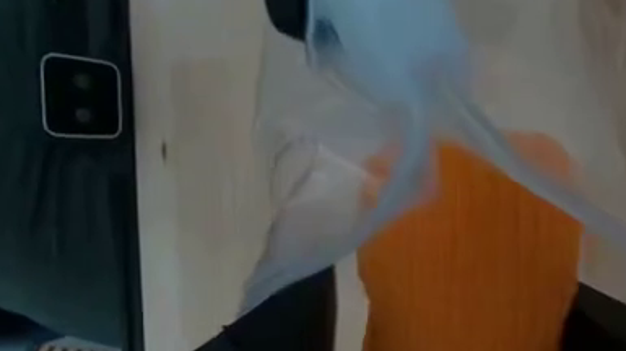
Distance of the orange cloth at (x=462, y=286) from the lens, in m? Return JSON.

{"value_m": 0.080}

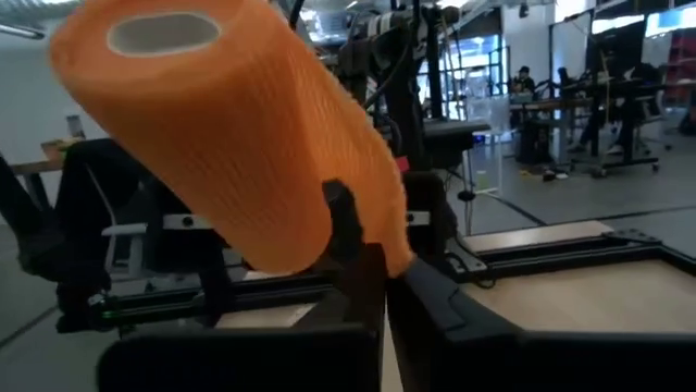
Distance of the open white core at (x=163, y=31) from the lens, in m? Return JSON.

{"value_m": 0.079}

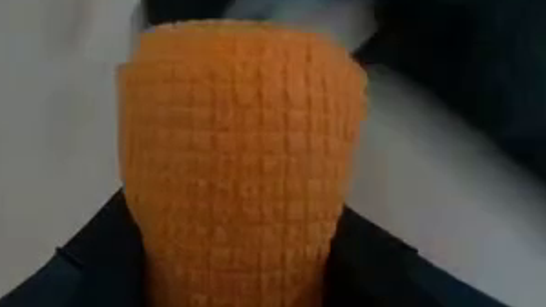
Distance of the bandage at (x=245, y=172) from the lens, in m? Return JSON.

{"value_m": 0.079}

